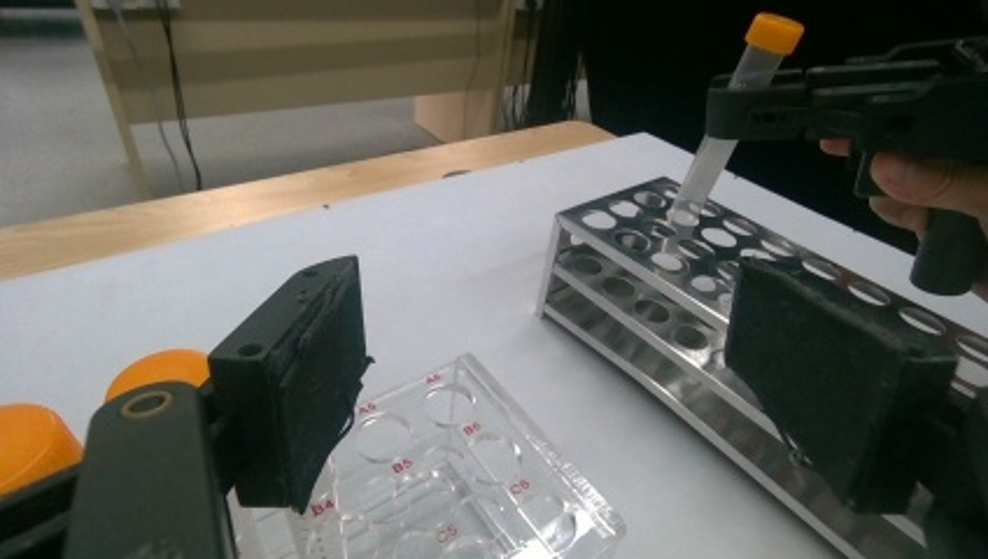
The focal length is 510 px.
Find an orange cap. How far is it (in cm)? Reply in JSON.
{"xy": [772, 36], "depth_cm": 21.5}
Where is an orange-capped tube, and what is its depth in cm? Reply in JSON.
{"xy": [173, 366], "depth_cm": 9.3}
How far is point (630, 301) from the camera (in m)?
0.265
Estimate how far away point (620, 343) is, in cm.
27.3
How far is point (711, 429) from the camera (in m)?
0.238
